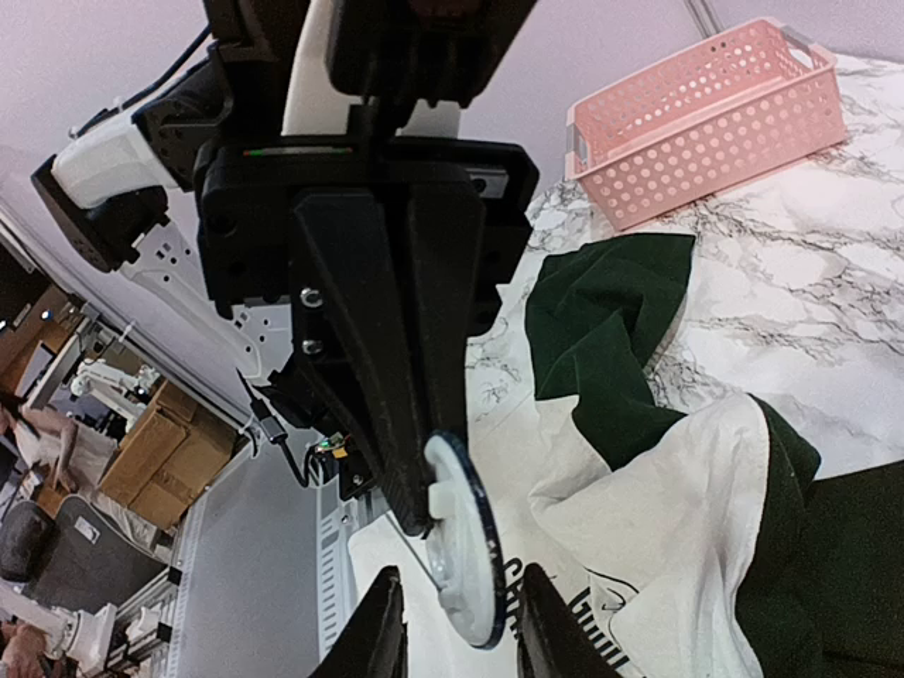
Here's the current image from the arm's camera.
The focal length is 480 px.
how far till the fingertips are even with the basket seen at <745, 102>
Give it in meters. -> The basket seen at <745, 102>: 0.322 meters.
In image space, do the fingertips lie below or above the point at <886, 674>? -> The fingertips appear above the point at <886, 674> in the frame.
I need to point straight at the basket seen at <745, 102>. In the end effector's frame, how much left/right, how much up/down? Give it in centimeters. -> It's 25.2 centimeters to the right and 13.3 centimeters up.
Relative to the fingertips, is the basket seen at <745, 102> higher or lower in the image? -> The basket seen at <745, 102> is higher in the image.
